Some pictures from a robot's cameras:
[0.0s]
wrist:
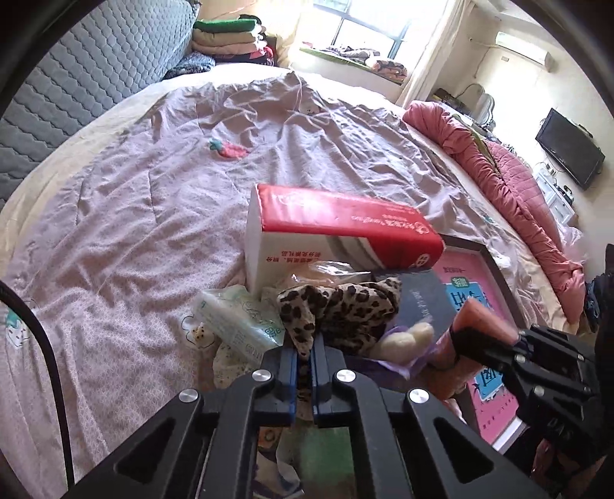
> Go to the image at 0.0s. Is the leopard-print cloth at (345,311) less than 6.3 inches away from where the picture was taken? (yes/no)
yes
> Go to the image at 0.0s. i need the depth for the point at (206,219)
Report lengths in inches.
9.3
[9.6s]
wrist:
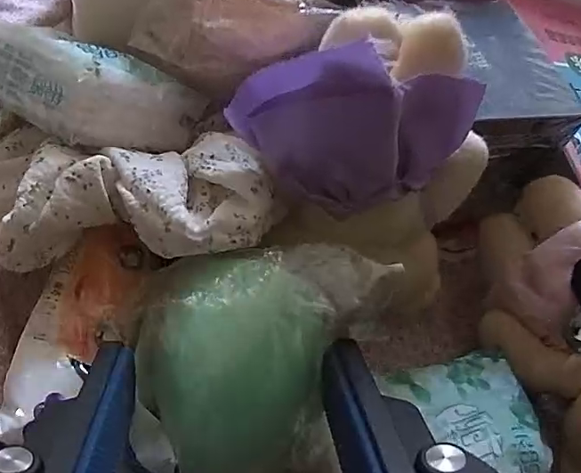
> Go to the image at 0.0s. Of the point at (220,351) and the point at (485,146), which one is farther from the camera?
point at (485,146)
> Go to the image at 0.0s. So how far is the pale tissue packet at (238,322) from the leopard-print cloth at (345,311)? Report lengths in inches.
2.6
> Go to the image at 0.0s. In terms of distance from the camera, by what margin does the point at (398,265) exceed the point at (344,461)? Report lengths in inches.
3.4
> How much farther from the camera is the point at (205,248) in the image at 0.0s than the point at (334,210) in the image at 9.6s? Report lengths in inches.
3.1
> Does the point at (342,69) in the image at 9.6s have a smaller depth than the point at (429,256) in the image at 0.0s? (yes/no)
yes
